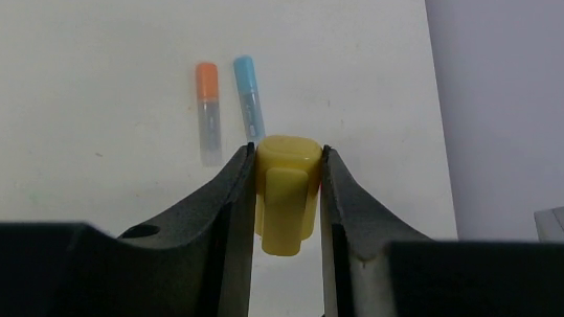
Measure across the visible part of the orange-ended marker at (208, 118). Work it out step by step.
Real span ≈ 12.0 cm
Edge pixels: (206, 62), (211, 165)
Span in pixels = sqrt((211 - 206)^2 + (165 - 62)^2) = 103 px
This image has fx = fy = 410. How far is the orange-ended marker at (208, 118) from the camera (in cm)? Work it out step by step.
Distance = focal length * real span / span in pixels = 410 * 12.0 / 103 = 47.8 cm
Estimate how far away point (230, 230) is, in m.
0.087
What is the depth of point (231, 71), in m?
0.512
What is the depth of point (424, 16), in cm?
79.6
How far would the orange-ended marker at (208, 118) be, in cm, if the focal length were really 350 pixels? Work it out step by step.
Distance = focal length * real span / span in pixels = 350 * 12.0 / 103 = 40.8 cm
